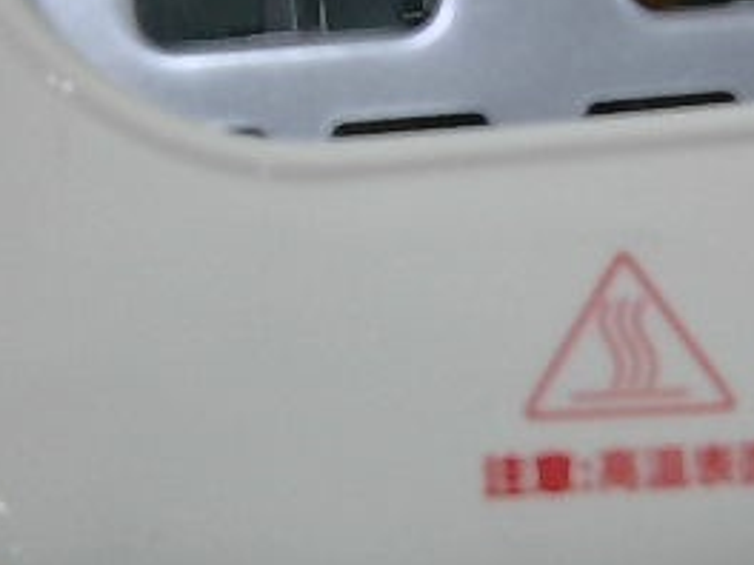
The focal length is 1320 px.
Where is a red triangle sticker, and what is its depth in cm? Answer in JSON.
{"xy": [629, 360], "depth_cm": 11.1}
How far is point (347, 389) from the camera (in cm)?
11.0
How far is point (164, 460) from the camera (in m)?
0.109
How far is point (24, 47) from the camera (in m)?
0.107
